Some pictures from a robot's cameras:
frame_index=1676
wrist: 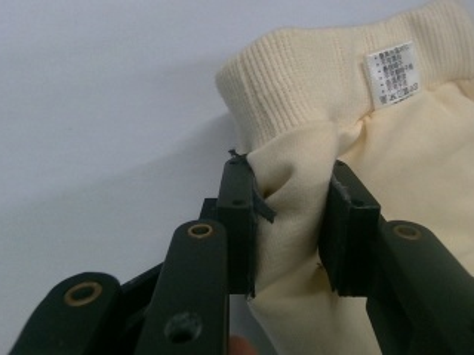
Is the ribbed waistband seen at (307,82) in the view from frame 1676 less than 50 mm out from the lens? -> no
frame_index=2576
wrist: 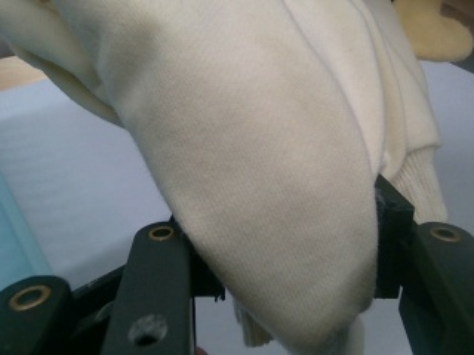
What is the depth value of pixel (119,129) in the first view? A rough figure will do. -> roughly 127 mm
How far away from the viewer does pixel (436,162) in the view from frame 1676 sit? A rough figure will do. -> roughly 136 mm
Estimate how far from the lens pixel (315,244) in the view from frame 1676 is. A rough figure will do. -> roughly 91 mm
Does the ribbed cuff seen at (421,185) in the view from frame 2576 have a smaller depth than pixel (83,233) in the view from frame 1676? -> no
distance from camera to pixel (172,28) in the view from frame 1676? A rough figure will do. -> roughly 148 mm
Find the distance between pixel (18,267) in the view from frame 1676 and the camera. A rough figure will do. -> roughly 105 mm
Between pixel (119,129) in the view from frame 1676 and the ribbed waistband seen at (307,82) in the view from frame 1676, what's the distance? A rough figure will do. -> roughly 75 mm
